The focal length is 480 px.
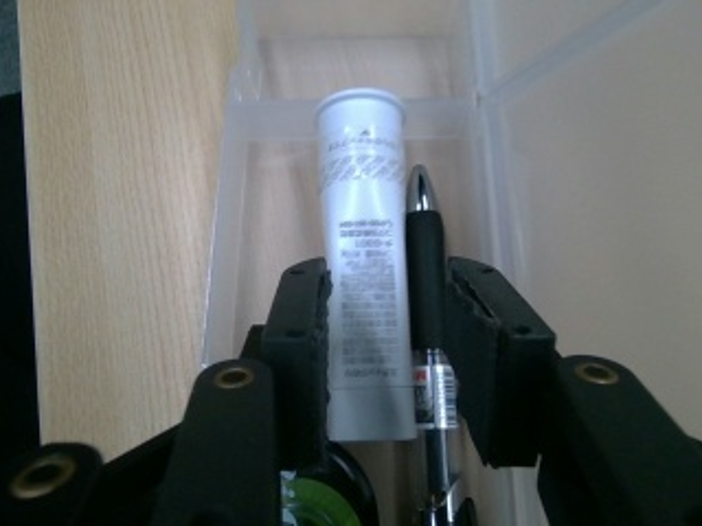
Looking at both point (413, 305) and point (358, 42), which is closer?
point (413, 305)

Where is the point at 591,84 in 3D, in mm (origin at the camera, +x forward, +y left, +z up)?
(158, -80, 59)

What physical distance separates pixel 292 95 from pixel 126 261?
0.247 feet

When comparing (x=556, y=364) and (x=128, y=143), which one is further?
(x=128, y=143)

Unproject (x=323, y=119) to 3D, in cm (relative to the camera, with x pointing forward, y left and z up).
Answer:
(12.8, 0.7, 3.8)

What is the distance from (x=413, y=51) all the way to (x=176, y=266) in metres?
0.106

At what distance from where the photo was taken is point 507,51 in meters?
0.162

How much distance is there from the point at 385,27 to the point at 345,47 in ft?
0.053

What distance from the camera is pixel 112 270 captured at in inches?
5.59

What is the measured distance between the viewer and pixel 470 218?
5.67 inches

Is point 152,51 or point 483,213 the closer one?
point 483,213

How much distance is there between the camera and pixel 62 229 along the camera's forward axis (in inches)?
5.77

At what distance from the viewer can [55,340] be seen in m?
0.136

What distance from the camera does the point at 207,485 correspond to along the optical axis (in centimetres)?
5.0

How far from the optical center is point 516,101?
0.512ft

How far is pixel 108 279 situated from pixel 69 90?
0.072 meters

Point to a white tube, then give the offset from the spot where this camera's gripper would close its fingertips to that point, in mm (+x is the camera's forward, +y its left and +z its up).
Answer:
(360, 220), offset (-16, 6, 15)

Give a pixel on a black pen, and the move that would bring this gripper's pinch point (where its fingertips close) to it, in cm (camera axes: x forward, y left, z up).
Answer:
(426, 272), offset (-0.8, -0.8, 0.4)

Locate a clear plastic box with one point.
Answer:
(246, 99)

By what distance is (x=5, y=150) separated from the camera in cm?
24.6
